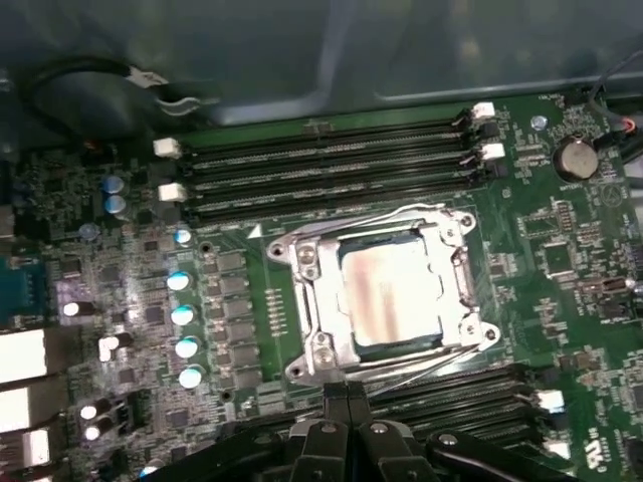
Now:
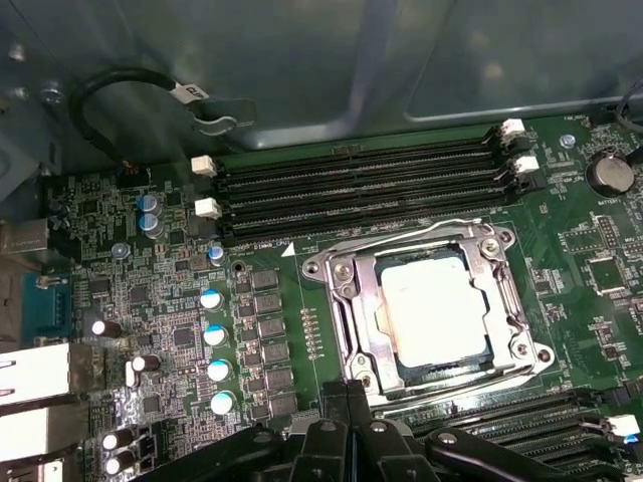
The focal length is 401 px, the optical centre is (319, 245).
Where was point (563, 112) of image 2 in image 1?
[538, 91]
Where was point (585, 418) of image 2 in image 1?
[519, 390]
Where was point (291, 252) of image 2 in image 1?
[258, 234]
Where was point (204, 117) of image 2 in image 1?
[166, 98]
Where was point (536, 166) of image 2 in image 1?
[501, 153]
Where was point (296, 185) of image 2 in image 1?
[264, 166]
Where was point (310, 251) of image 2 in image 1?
[276, 233]
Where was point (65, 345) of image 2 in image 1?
[40, 331]
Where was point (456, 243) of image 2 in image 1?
[418, 228]
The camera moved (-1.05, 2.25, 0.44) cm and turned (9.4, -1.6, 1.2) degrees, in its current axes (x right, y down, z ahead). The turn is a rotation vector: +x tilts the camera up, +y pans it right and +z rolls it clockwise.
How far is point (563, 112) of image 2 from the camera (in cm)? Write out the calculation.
In image 1: (538, 91)
Lens distortion: small
Corrected for the turn = (538, 91) rotated by (-9.4, 1.6, -1.2) degrees = (539, 156)
Parallax in y = 156 - 112 = 44 px
Pixels from centre = 156 - 245 = -89 px
Depth = (focal length * move down - pixels from centre * move ahead) / parallax = (401 * 2.25 - (-89) * 0.44) / 44 = (902.25 - (-39.16)) / 44 = 941.41 / 44 = 21.4 cm
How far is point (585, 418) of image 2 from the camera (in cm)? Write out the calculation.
In image 1: (519, 390)
Lens distortion: small
Corrected for the turn = (519, 390) rotated by (-9.4, 1.6, -1.2) degrees = (554, 468)
Parallax in y = 468 - 418 = 50 px
Pixels from centre = 468 - 245 = 223 px
Depth = (focal length * move down - pixels from centre * move ahead) / parallax = (401 * 2.25 - 223 * 0.44) / 50 = (902.25 - 98.12) / 50 = 804.13 / 50 = 16.1 cm
